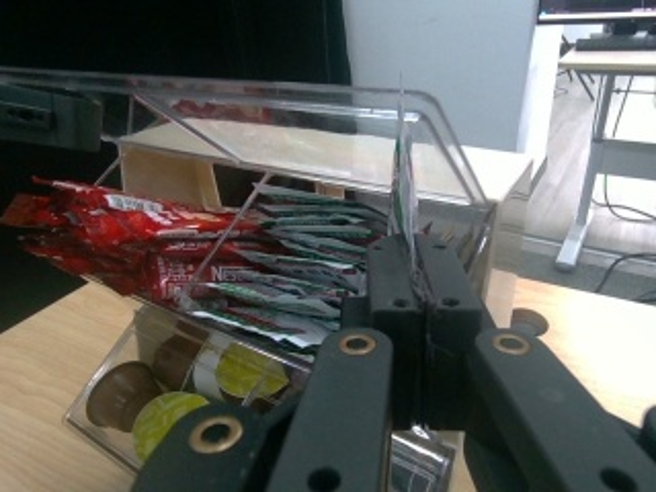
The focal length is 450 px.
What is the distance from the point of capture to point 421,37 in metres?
1.677

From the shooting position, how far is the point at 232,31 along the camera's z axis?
1.483 m

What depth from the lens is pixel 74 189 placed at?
10.40 inches

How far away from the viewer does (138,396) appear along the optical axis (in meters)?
0.342

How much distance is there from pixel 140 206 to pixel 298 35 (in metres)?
1.582

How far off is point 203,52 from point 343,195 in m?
1.367

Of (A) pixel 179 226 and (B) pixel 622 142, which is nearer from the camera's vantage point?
(A) pixel 179 226

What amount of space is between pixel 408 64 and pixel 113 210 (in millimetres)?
1722

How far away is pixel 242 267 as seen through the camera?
25.9cm

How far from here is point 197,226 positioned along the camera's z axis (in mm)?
232

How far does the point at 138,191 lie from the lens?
13.40 inches

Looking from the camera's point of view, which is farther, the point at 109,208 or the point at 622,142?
the point at 622,142

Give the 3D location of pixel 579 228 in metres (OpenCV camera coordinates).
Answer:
(1.022, -0.071, 1.725)

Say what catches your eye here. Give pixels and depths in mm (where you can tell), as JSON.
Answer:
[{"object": "capsules", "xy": [169, 419]}, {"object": "green-and-white sachets", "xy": [294, 255], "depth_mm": 243}, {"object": "red sachets", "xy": [128, 240], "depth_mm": 221}]

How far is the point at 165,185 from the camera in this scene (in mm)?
358

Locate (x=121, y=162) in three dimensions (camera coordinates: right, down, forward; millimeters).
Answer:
(-143, -58, 325)

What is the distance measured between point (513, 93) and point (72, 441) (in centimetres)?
168.8

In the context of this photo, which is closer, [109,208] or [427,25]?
[109,208]
